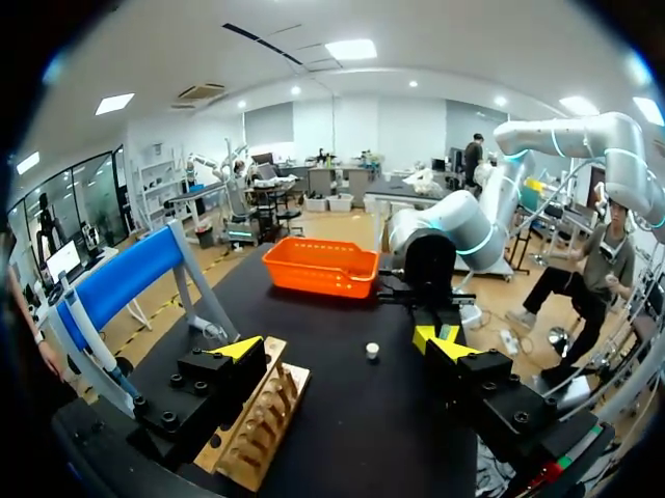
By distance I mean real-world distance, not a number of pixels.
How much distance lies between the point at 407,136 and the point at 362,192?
2.025m

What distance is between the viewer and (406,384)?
0.331 metres

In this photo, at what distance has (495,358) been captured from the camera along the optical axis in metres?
0.064

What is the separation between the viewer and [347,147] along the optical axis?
4678 millimetres

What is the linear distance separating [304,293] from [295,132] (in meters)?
5.442

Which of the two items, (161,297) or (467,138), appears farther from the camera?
(467,138)

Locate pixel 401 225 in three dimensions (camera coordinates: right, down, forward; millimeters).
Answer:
(113, -65, 411)

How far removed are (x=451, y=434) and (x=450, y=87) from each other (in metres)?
4.781

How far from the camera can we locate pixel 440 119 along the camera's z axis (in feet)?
12.964

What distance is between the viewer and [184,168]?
11.933 ft

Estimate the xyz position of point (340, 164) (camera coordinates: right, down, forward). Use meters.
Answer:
(-0.057, -2.053, 4.450)

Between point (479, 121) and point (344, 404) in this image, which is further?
point (479, 121)

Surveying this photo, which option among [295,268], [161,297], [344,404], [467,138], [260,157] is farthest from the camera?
[260,157]

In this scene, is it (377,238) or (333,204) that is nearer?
(377,238)

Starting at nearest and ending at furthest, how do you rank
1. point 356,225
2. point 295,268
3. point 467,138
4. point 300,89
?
point 295,268, point 356,225, point 300,89, point 467,138

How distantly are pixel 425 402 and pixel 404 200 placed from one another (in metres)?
1.547

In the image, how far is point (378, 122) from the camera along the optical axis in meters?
4.281

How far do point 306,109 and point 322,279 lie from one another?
17.927ft

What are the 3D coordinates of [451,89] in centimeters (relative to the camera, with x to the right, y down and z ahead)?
(211.7, -332.4, 295.4)

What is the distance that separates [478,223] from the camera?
0.364 meters

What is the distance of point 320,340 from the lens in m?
0.429

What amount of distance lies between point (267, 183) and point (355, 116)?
11.205 ft

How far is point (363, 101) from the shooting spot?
406.6 centimetres
